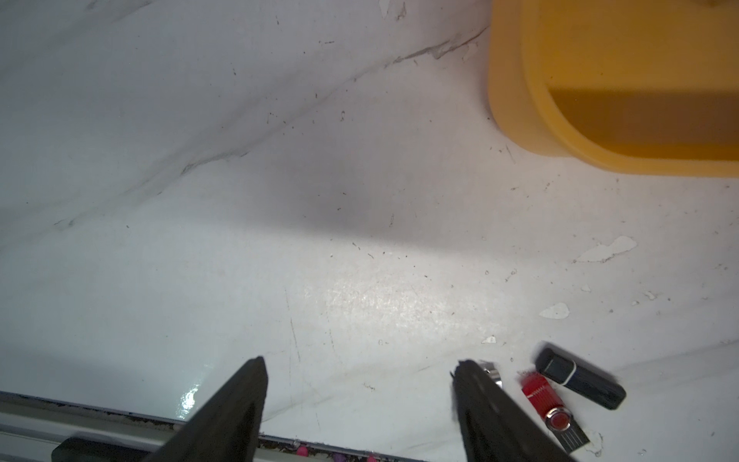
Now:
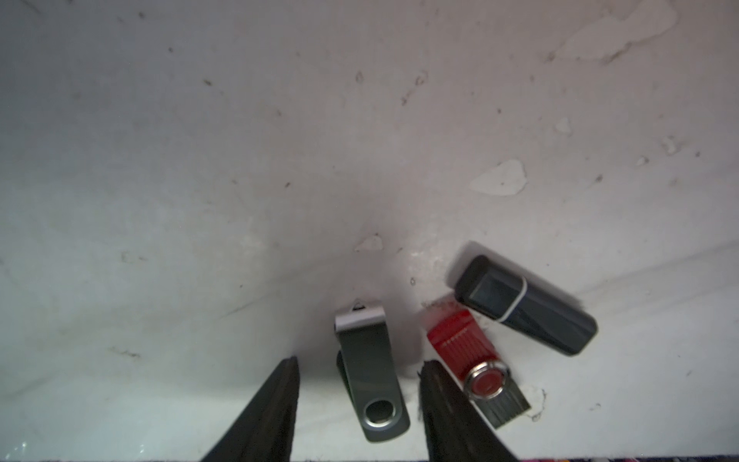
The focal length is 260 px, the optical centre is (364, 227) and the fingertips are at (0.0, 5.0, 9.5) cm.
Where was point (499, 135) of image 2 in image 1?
[552, 292]
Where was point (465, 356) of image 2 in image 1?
[544, 403]
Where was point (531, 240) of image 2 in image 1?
[577, 341]
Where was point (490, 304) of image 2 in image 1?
[556, 375]
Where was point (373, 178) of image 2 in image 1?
[492, 311]
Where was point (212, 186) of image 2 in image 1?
[421, 314]
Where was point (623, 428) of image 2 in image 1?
out of view
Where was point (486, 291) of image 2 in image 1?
[553, 367]
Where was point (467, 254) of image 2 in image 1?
[540, 347]
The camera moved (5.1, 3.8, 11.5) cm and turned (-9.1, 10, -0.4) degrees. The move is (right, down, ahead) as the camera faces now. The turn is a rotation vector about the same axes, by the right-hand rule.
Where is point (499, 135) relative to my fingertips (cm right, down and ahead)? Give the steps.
In image 1: (552, 292)
Lens distortion: small, but non-square pixels can throw off triangulation
Depth by eye ≈ 7.8 cm
Right of the camera ≈ 4.1 cm
Down from the camera ≈ -2.6 cm
Offset = (right, down, depth) - fingertips = (4.1, -2.6, 7.8) - (0.0, 5.0, 9.5) = (4.1, -7.6, -1.7) cm
Between the fingers? no
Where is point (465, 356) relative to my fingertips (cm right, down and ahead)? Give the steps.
In image 1: (544, 403)
Lens distortion: small, but non-square pixels can throw off triangulation
Depth by eye ≈ 9.4 cm
Right of the camera ≈ 3.6 cm
Down from the camera ≈ 4.3 cm
Offset = (right, down, depth) - fingertips = (3.6, 4.3, 9.4) - (0.0, 5.0, 9.5) = (3.6, -0.7, -0.1) cm
Between the fingers? maybe
